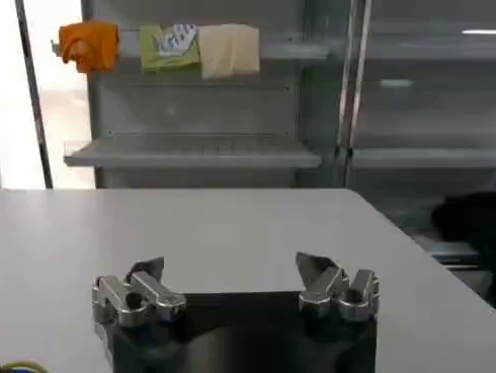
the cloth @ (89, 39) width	18.5 centimetres.
